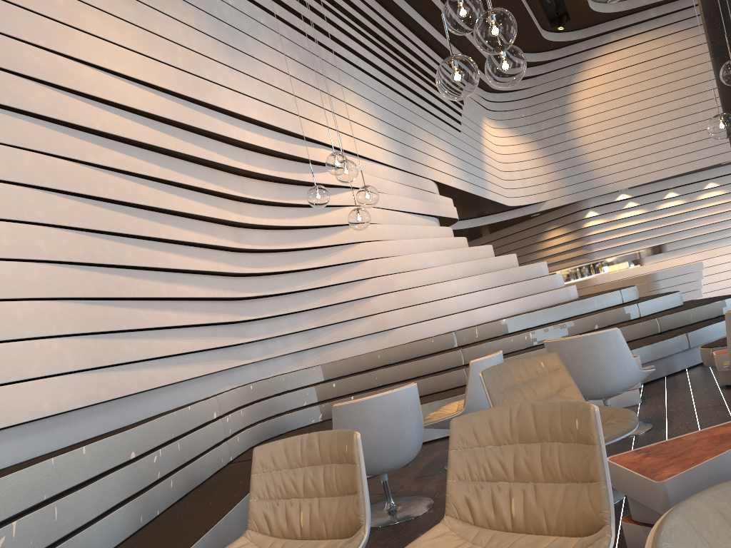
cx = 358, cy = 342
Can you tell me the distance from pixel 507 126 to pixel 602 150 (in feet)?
6.44

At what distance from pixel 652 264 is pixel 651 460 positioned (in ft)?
41.7

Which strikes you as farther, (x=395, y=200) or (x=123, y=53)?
(x=395, y=200)

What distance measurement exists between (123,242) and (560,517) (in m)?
2.80

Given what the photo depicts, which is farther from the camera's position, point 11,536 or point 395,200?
point 395,200

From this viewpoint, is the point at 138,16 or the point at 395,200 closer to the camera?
the point at 138,16

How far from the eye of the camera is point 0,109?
2.90 metres

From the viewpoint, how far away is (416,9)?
29.5 feet

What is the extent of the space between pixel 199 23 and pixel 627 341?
16.3ft

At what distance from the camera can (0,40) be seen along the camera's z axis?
9.64 ft

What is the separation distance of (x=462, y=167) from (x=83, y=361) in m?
8.00

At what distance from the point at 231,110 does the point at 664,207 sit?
37.9 ft

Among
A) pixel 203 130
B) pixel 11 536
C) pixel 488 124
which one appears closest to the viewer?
pixel 11 536

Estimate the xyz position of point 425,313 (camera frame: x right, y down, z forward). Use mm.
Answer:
(698, -294, 6495)

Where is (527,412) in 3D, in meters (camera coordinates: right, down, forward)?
(0.58, 0.24, 2.13)

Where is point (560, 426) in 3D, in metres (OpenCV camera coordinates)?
(0.65, 0.27, 2.02)

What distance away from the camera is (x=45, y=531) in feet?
8.49

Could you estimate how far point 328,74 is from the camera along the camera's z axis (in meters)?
6.13

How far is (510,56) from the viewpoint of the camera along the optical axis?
8.27ft

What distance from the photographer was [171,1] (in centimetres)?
415

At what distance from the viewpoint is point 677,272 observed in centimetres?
1275

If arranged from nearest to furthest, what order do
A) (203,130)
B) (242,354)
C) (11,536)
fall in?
(11,536)
(203,130)
(242,354)

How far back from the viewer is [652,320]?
6597 mm
